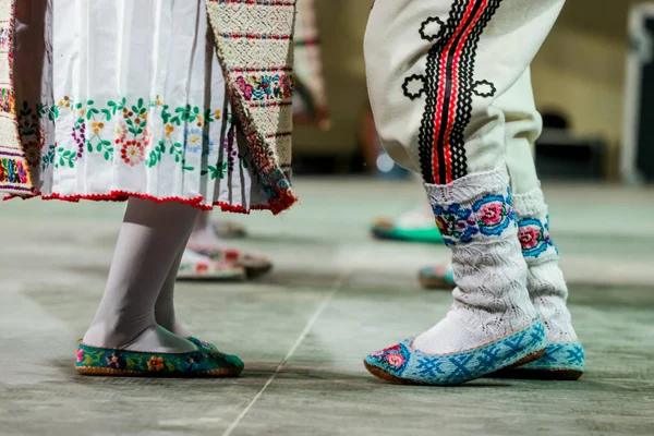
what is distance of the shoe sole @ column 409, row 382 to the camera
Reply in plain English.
The shoe sole @ column 409, row 382 appears at a camera distance of 2.59 m.
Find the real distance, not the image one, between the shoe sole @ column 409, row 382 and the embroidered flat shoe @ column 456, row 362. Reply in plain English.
The distance separating the shoe sole @ column 409, row 382 and the embroidered flat shoe @ column 456, row 362 is roughly 0.08 m.
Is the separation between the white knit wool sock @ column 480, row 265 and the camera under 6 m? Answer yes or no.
yes
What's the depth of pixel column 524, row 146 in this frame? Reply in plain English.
The camera is separated from pixel column 524, row 146 by 2.72 m.
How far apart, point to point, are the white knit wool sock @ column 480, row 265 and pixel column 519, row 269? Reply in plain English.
The distance from the white knit wool sock @ column 480, row 265 to pixel column 519, row 269 is 0.06 m.
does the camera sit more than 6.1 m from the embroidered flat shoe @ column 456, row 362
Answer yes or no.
no
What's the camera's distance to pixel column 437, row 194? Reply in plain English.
In this image, the depth of pixel column 437, row 194 is roughly 2.57 m.
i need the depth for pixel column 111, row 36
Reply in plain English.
The estimated depth of pixel column 111, row 36 from the camera is 2.46 m.
